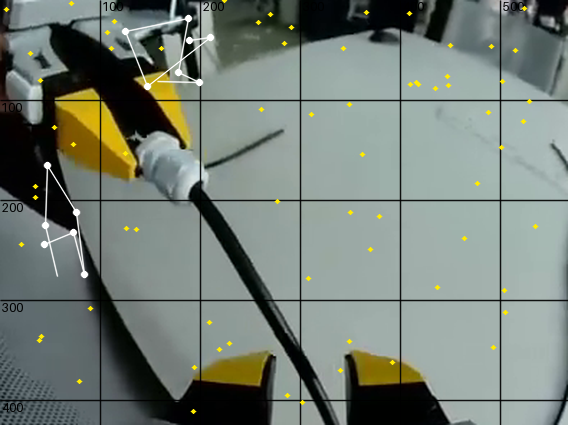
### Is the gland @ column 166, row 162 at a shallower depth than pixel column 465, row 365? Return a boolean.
true

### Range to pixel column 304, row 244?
12.0 inches

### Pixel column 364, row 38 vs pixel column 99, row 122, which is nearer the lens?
pixel column 99, row 122

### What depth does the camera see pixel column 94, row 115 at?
3.9 inches

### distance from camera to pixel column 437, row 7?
76.1 inches

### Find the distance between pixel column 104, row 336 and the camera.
9.2 inches

